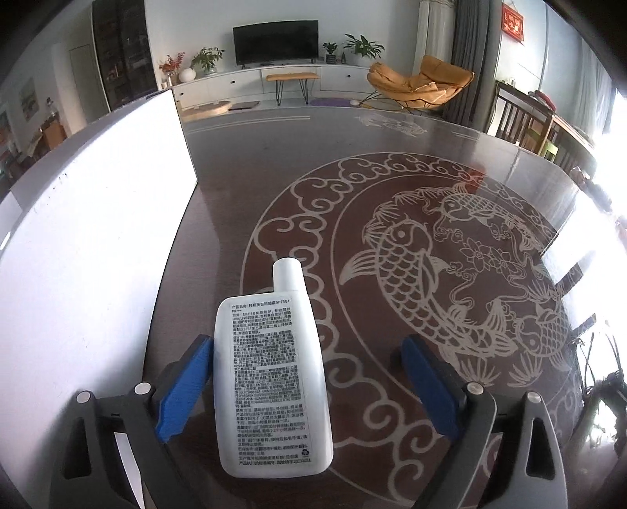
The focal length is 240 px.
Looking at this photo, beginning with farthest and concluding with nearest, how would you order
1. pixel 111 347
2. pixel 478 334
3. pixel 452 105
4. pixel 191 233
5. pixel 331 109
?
pixel 452 105
pixel 331 109
pixel 191 233
pixel 478 334
pixel 111 347

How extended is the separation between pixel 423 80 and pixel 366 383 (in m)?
2.072

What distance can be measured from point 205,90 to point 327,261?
2.850 m

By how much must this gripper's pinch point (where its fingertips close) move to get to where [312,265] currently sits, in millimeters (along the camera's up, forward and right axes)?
(39, 20, 4)

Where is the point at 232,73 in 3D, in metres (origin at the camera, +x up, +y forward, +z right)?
(2.068, 1.787, -0.766)

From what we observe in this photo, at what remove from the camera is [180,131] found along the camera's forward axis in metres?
0.162

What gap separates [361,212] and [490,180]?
215 millimetres

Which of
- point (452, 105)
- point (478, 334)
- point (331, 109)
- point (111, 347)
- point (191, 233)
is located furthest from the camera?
point (452, 105)

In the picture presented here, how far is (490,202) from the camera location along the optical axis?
0.202 metres

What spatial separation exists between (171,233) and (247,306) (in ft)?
0.326

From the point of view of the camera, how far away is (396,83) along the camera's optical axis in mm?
1419

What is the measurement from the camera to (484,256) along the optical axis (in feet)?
0.512

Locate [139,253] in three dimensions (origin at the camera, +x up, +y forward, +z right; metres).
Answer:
(0.011, 0.119, -0.099)

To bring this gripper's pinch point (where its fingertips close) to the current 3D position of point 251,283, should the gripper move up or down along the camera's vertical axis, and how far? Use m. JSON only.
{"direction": "up", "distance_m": 0.028}

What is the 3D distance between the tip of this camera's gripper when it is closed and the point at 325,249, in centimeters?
5.9

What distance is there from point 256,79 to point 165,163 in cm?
261.1

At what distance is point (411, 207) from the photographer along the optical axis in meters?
0.187

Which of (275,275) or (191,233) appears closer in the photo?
(275,275)

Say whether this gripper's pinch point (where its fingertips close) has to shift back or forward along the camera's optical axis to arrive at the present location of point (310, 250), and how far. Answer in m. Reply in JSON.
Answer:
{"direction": "forward", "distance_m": 0.028}

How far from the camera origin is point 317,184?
20.4 cm

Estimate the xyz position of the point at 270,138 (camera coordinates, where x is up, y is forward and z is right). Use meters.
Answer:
(0.167, 0.269, -0.044)

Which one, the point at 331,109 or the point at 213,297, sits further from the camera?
the point at 331,109

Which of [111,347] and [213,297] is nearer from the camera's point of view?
[111,347]

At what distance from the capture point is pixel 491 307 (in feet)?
0.425

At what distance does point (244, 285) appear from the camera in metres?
0.142

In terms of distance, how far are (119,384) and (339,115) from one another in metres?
0.422

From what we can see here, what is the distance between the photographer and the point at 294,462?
2.81 inches
